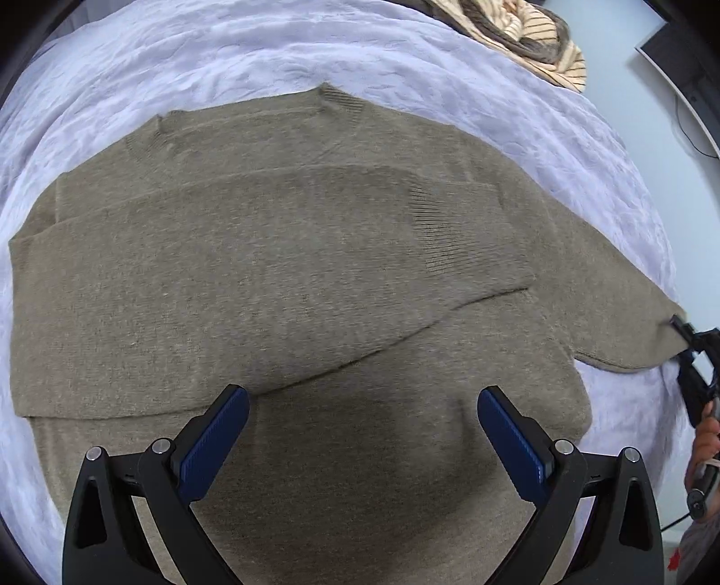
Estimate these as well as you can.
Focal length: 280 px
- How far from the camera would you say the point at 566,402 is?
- 14.0 cm.
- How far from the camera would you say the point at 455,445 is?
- 12.4 cm.
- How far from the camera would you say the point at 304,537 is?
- 9.8 cm.
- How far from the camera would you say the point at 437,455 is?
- 12.1 cm.
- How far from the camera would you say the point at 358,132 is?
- 15.6 cm.
